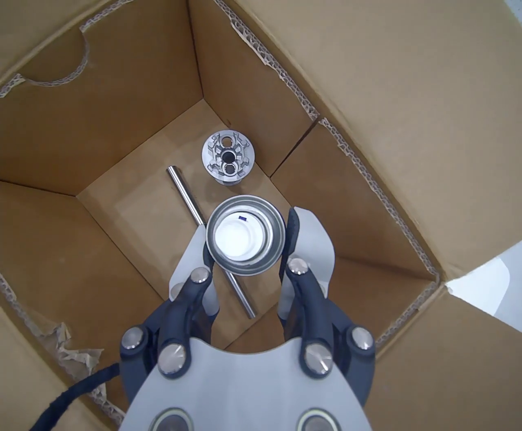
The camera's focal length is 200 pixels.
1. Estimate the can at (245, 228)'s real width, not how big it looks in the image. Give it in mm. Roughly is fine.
Approximately 39 millimetres
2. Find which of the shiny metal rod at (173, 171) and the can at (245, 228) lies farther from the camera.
The shiny metal rod
